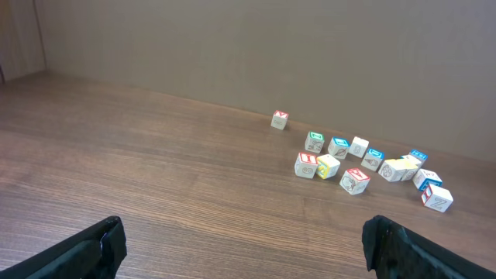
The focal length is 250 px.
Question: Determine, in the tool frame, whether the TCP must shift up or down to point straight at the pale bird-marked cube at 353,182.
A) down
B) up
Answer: A

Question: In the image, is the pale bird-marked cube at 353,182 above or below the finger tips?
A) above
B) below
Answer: A

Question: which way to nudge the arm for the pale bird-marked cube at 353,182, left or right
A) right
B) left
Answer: A

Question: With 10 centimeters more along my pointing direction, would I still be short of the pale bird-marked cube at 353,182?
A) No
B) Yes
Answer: B

